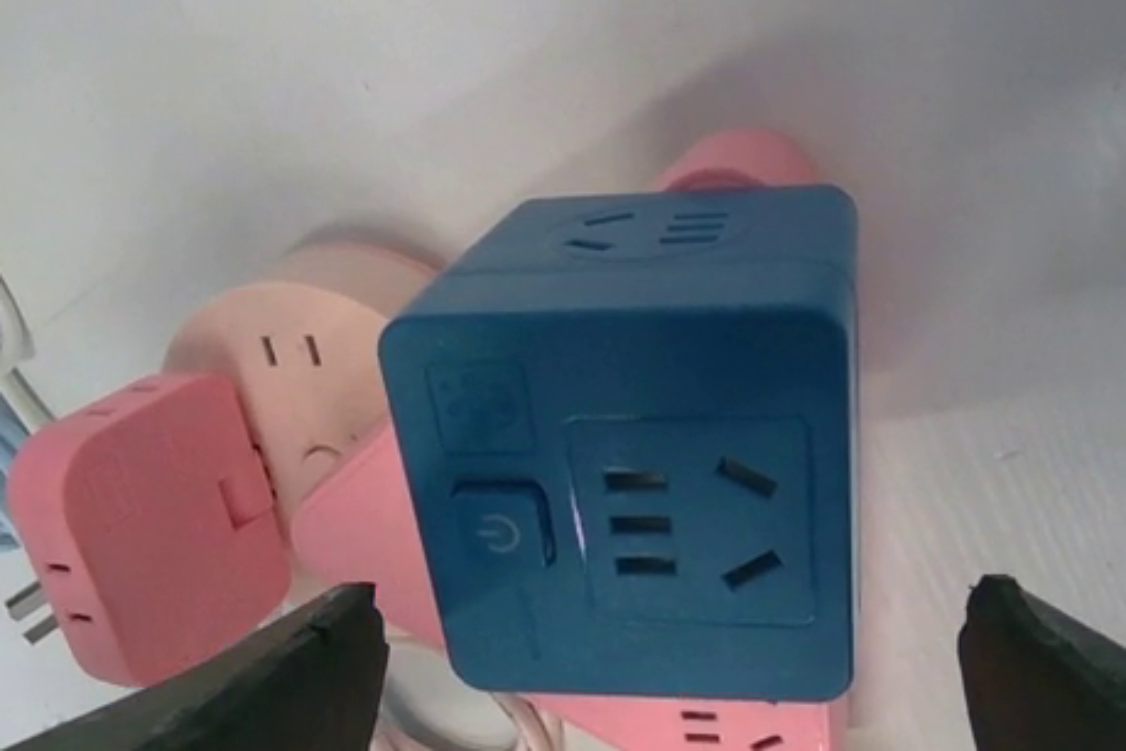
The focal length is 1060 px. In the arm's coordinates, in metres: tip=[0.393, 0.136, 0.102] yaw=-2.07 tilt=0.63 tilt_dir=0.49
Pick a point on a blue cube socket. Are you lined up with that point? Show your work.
Blue cube socket: pixel (624, 357)
Spot straight below the gripper: (675, 599)
Error right in the picture: about -0.008 m
Error up in the picture: about 0.036 m
Picture right, in the arm's axes = (cos(yaw), sin(yaw)) = (cos(-2.07), sin(-2.07)) = (-0.479, -0.878)
Picture up, in the arm's axes = (-sin(yaw), cos(yaw)) = (0.878, -0.479)
Move = error right * picture right + error up * picture up = -0.008 * (-0.479, -0.878) + 0.036 * (0.878, -0.479) = (0.035, -0.010) m
New position = tip + move = (0.393, 0.136) + (0.035, -0.010) = (0.428, 0.126) m
Distance to move = sqrt(0.035^2 + (-0.010)^2) = 0.036 m
Lined up (within 0.02 m)? 0.036 >= 0.02, so no
